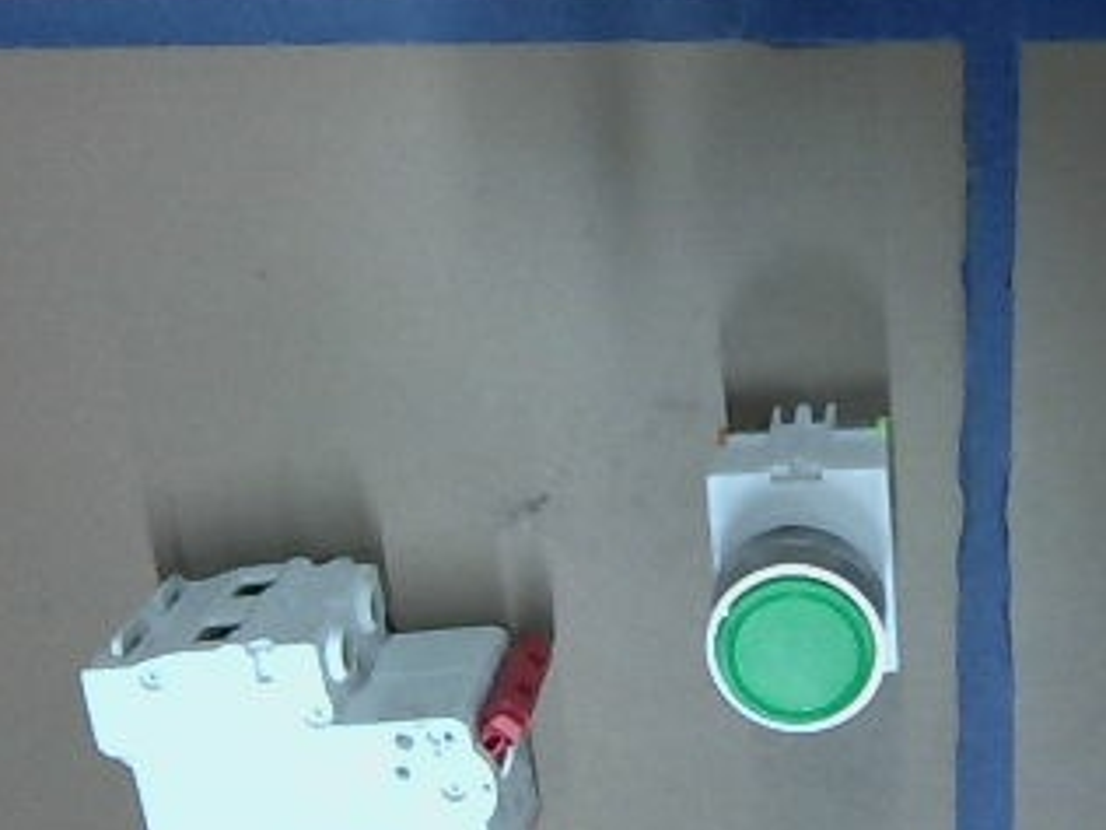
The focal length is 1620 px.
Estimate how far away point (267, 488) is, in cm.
30.1
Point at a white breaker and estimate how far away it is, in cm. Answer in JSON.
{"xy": [295, 733], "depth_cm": 26.9}
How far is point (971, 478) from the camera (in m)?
0.293
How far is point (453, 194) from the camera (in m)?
0.284
